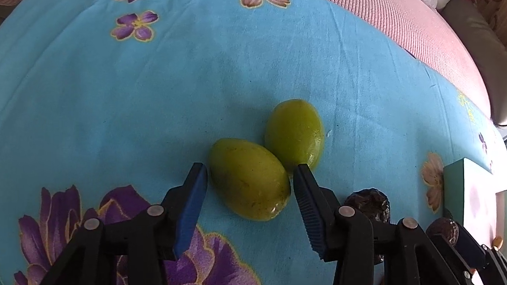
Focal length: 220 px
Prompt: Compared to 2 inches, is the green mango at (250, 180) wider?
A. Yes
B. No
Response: B. No

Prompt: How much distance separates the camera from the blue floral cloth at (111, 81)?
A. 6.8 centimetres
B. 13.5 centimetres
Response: B. 13.5 centimetres

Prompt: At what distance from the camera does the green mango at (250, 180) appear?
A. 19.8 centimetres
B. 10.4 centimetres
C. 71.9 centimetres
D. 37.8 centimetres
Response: B. 10.4 centimetres

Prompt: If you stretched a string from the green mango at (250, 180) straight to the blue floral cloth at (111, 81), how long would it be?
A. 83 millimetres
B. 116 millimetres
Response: B. 116 millimetres

